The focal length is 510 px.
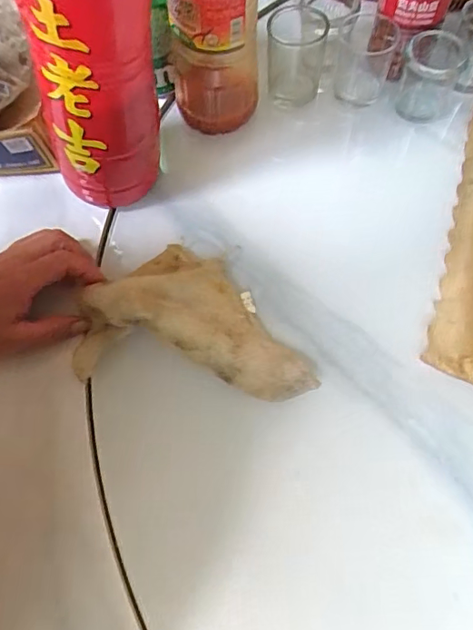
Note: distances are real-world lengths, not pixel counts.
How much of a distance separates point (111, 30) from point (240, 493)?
1.031 ft

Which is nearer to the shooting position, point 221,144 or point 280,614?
point 280,614

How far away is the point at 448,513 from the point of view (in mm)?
355

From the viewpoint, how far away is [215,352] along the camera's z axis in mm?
368

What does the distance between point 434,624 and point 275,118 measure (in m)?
0.454

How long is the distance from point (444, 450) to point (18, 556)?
0.324m

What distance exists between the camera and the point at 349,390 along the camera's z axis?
39.3 cm

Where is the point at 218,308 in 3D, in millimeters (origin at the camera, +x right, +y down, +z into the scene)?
(-14, -5, 395)

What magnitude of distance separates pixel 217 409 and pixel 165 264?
0.133m

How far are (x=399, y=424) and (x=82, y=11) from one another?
0.341 meters

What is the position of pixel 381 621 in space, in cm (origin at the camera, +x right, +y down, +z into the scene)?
(9.5, 20.0, 33.1)

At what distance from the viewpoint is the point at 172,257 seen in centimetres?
43.5

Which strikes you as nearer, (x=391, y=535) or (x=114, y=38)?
(x=114, y=38)

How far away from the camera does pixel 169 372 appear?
0.392 meters

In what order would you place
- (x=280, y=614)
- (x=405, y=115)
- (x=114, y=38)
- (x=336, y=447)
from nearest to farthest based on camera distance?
(x=114, y=38) < (x=280, y=614) < (x=336, y=447) < (x=405, y=115)

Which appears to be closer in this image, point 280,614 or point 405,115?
point 280,614

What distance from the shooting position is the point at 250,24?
0.391 meters

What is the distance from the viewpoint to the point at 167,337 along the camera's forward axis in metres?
0.368

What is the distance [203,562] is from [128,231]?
296 millimetres

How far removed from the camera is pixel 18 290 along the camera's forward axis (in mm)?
380

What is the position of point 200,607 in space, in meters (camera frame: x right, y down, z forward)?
(-0.025, 0.197, 0.339)

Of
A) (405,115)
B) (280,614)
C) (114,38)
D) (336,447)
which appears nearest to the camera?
(114,38)

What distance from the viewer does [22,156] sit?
1.472ft
